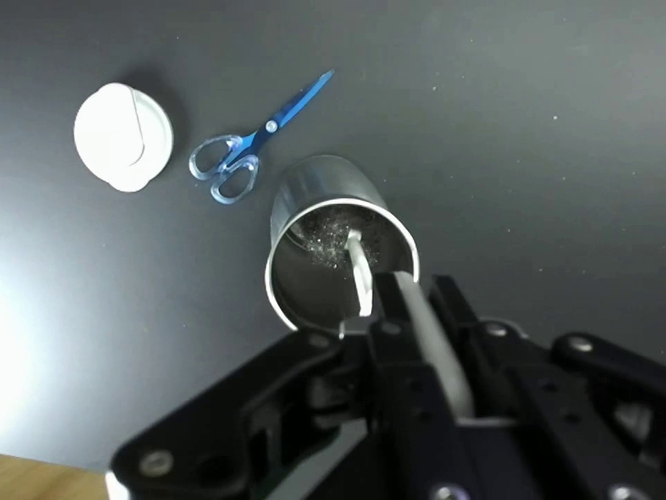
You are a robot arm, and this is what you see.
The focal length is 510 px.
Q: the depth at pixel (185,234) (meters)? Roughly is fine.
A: ~0.50 m
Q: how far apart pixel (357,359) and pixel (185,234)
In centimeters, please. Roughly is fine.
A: ~41 cm
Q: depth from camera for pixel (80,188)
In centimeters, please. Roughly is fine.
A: ~49 cm
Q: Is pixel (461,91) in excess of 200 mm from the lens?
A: yep
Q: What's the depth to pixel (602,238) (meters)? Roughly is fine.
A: ~0.53 m
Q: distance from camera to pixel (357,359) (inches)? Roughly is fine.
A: ~5 in
